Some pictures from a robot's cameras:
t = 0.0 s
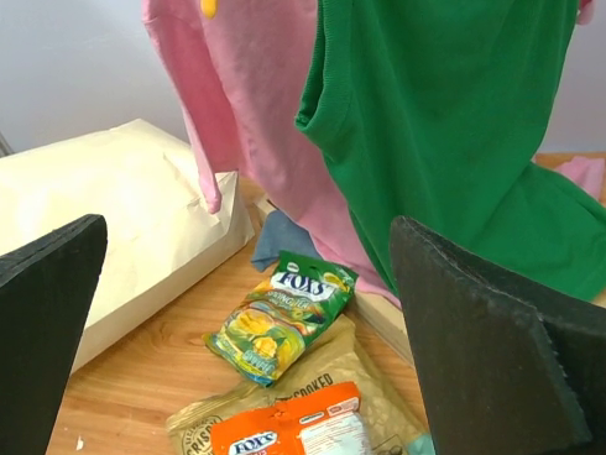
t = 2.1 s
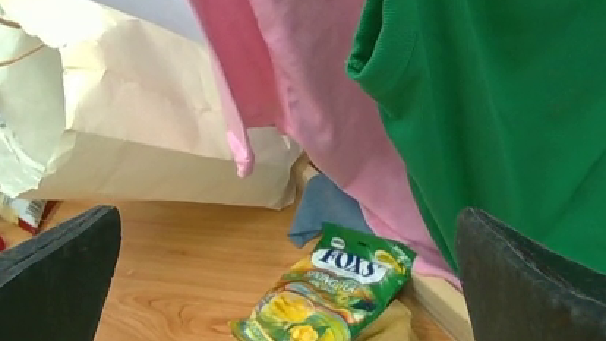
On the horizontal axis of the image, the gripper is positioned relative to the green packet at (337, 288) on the left.
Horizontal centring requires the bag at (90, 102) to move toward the right.
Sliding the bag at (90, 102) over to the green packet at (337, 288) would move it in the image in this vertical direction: down.
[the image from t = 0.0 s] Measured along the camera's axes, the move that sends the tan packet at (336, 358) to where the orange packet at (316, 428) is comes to 3 centimetres left, 3 centimetres down and 6 centimetres back.
